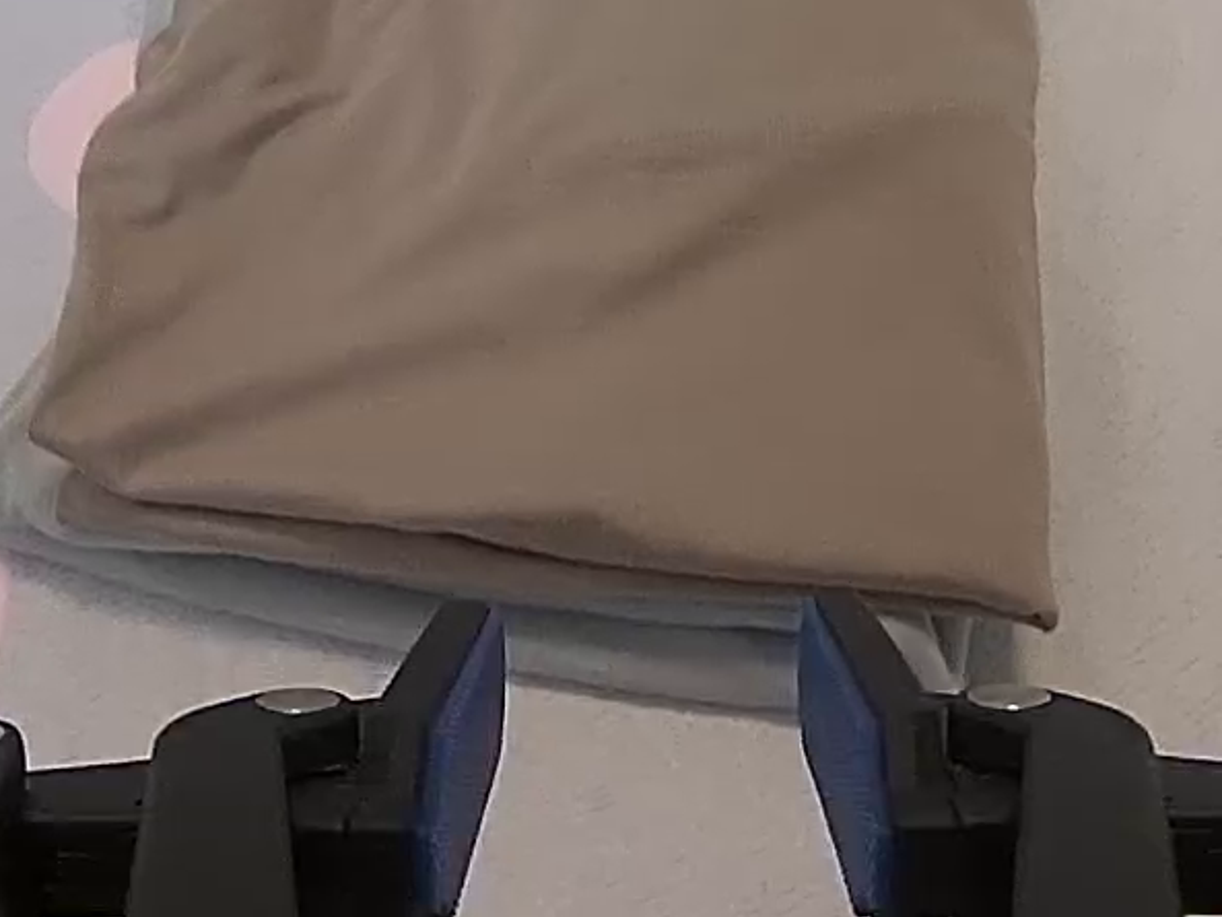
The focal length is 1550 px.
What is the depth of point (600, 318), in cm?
29.0
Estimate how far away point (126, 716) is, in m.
0.30
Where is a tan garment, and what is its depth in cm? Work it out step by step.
Position in the image: (553, 190)
Edges: (91, 145), (1033, 145)
Span in the image = 1033 - 91 = 942 px
Actual span ≈ 19.2 cm
Distance = focal length * actual span / span in the image = 1550 * 19.2 / 942 = 31.6 cm
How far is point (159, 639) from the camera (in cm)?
30.7
